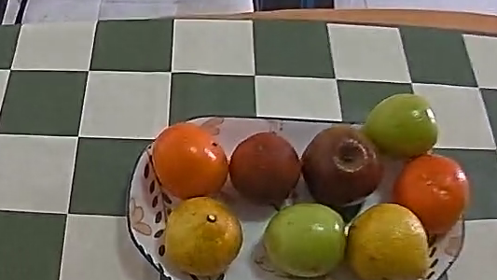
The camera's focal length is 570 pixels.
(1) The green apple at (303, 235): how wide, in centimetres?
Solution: 6
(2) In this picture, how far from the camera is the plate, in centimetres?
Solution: 42
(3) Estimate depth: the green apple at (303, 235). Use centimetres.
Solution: 40
